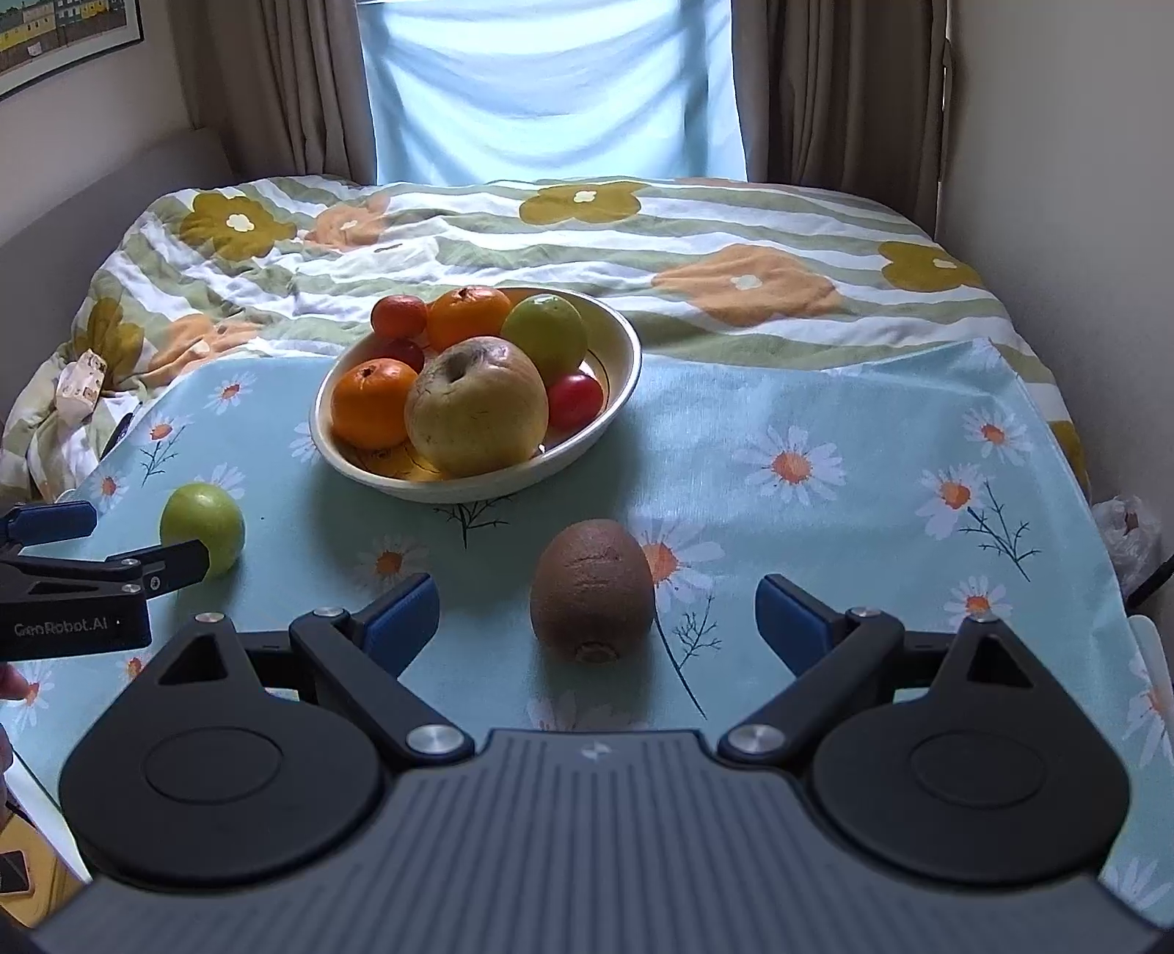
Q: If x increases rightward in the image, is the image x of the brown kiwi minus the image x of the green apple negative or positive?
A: positive
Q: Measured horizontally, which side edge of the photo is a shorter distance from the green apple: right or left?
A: left
